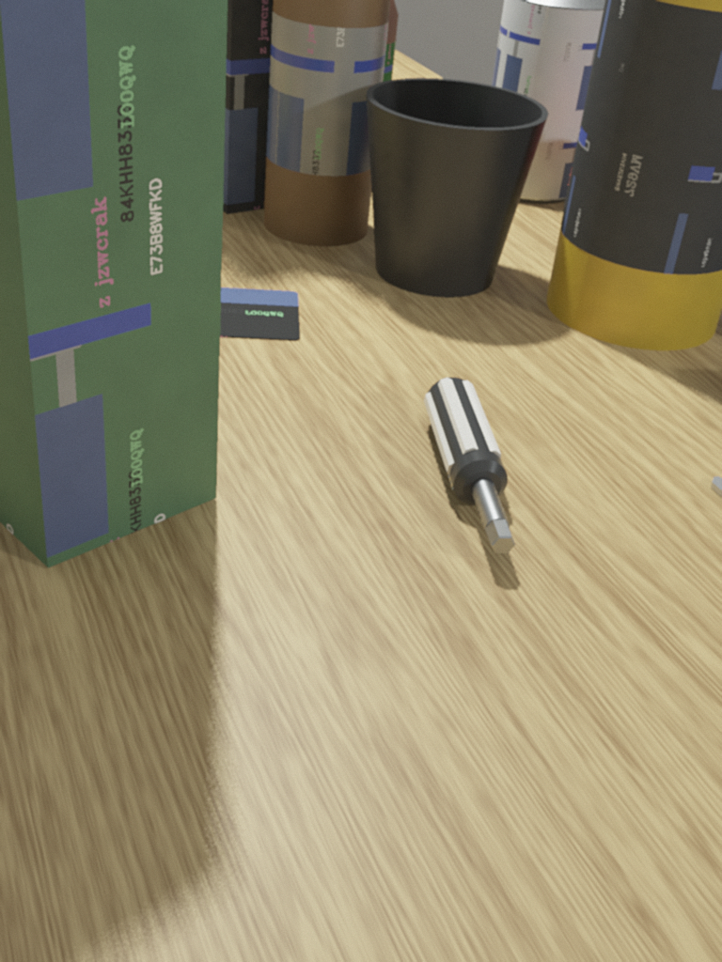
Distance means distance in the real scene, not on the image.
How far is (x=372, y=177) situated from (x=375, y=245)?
38 millimetres

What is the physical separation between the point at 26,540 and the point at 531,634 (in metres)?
0.169

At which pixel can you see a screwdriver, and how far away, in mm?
(470, 455), 406 mm

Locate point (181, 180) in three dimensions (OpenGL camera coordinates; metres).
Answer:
(-0.053, 0.089, -0.327)

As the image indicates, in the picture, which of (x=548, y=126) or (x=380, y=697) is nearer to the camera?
(x=380, y=697)

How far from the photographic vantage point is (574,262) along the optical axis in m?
0.541

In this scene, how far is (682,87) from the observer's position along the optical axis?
474mm

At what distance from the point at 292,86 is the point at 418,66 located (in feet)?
1.487

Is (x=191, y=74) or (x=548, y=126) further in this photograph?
(x=548, y=126)

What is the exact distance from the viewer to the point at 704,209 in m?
0.502

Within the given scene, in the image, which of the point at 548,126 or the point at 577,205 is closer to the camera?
the point at 577,205

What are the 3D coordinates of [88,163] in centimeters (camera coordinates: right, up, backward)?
(-7.4, 8.7, -30.2)

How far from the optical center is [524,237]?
65.4cm

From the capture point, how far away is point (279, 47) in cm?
56.7

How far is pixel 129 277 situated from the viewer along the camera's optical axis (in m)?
0.330

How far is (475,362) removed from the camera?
1.684 feet

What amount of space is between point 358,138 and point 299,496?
259mm

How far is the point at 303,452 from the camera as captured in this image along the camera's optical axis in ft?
1.428
